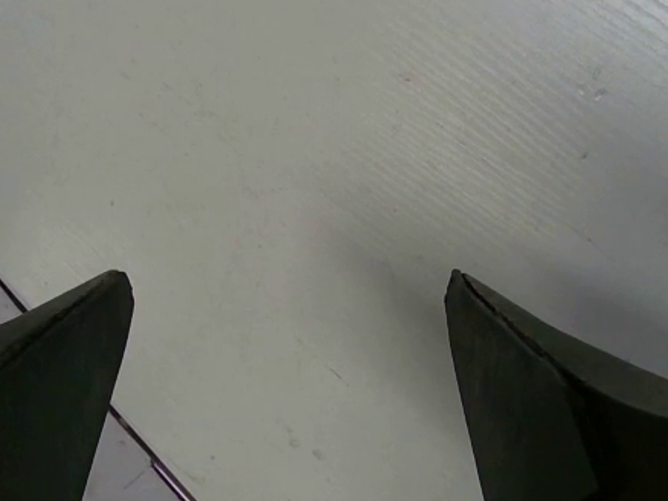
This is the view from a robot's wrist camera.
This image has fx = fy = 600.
Measured from the camera, is the surface at (249, 153) farther than the surface at (529, 286)? (yes/no)
=> Yes
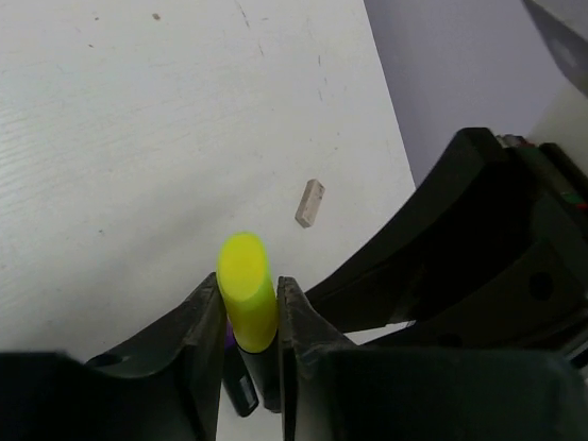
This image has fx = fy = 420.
Measured from the camera, is the surface at (447, 410) farther than the surface at (262, 62)? (yes/no)
=> No
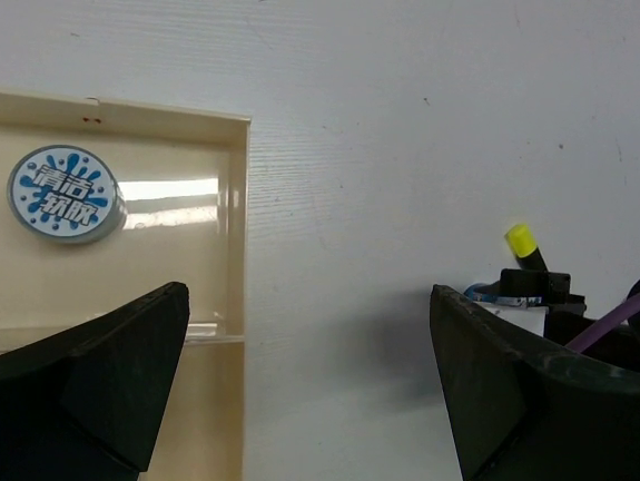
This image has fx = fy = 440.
Measured from the camera, is the surface at (317, 322) farther than the surface at (584, 424)? (yes/no)
=> Yes
